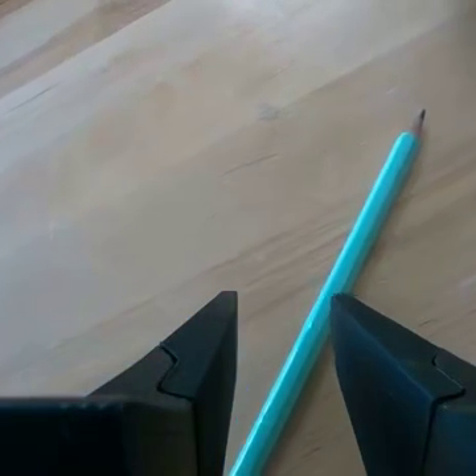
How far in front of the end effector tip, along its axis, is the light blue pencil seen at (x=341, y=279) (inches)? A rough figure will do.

Around 1 in forward.

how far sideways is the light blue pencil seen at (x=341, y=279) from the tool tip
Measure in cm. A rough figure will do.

Should be 2 cm to the right.

